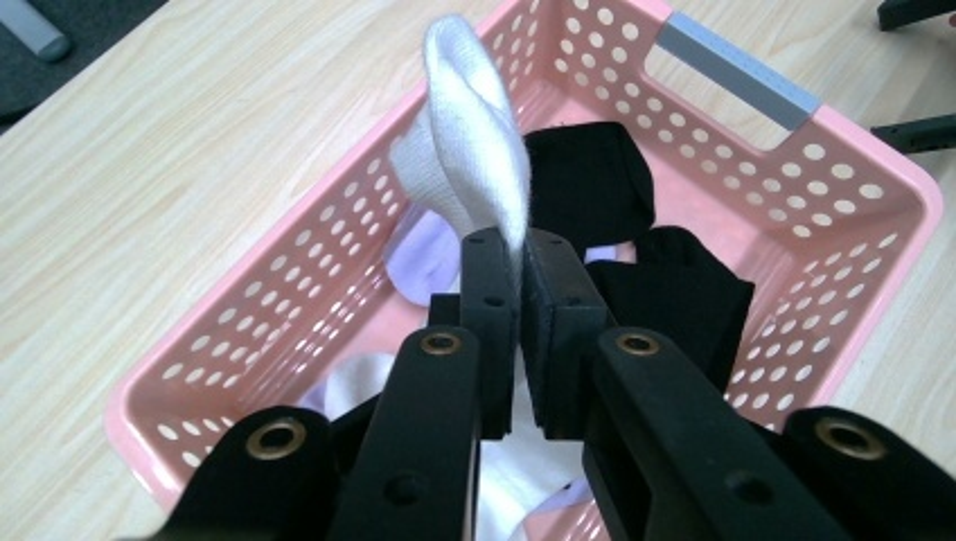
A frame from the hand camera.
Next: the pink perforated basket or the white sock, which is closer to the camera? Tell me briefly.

That's the white sock.

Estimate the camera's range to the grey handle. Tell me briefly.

0.227 m.

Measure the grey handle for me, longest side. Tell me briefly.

That's around 0.078 m.

